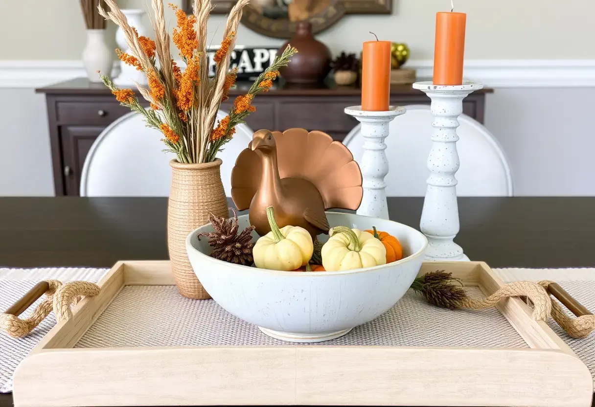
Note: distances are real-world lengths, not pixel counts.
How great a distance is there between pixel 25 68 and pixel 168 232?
236 cm

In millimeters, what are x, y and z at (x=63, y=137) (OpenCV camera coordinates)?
(-967, -274, 2418)

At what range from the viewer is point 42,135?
287 cm

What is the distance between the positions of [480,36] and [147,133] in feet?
5.83

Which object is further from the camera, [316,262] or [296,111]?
[296,111]

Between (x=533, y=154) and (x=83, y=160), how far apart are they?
2.07 meters

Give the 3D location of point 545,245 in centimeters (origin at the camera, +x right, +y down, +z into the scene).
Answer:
(45, 8, 106)

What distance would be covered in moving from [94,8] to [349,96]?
117cm

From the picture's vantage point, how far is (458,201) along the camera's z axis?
139 centimetres

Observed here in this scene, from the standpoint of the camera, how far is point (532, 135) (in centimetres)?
280

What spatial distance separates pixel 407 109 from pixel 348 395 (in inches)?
43.6

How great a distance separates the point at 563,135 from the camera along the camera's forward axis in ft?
9.22

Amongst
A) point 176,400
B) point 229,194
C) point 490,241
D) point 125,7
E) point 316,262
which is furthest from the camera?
point 125,7

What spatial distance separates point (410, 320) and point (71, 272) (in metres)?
0.54

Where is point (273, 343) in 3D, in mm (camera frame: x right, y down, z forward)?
(-27, 157, 657)

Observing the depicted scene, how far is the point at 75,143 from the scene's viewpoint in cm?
242

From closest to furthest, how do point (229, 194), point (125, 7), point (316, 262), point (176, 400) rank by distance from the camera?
point (176, 400)
point (316, 262)
point (229, 194)
point (125, 7)

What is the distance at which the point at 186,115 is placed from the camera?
74 cm

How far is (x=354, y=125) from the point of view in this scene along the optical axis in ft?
7.49

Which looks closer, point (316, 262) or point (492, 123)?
point (316, 262)

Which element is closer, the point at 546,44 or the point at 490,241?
the point at 490,241

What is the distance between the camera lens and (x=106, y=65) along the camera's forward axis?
2494mm

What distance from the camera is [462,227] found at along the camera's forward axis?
45.9 inches
